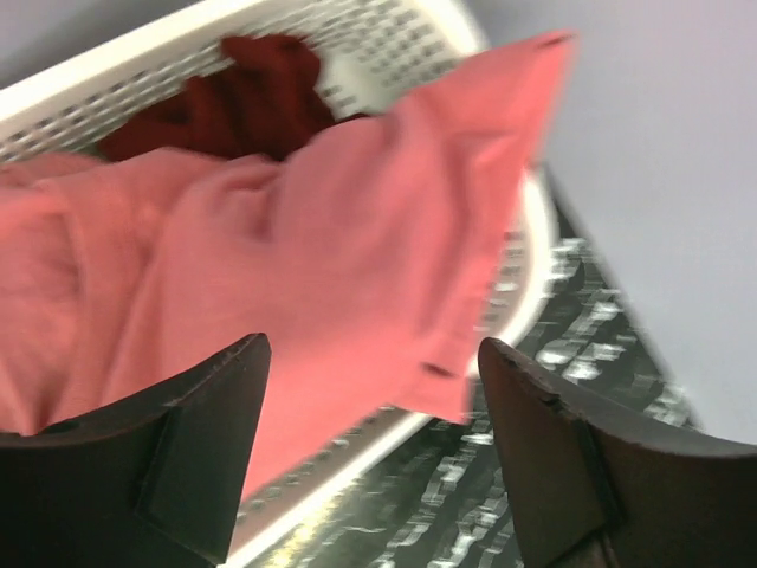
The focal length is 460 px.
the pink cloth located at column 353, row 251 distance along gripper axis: 6.1 centimetres
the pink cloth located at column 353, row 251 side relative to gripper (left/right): left
